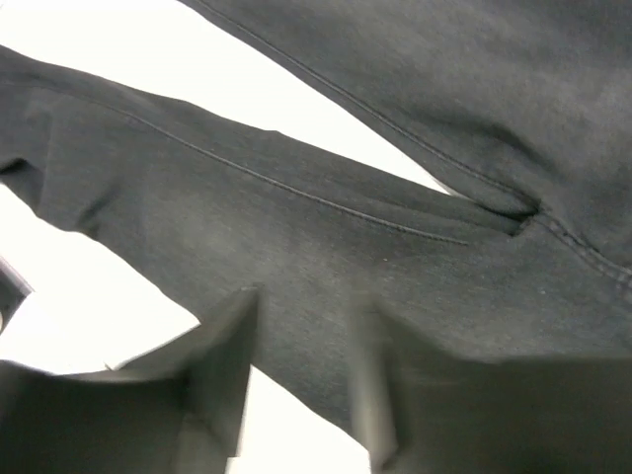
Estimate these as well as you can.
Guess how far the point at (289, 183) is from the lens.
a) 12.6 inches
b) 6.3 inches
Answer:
a
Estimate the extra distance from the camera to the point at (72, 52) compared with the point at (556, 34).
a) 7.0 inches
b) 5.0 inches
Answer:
a
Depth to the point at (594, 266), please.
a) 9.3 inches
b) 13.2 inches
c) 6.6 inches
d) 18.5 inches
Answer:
a
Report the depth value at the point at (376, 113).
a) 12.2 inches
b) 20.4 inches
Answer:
a
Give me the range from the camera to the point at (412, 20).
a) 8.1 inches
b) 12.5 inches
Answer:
b
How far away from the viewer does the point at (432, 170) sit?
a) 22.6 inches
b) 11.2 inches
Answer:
b
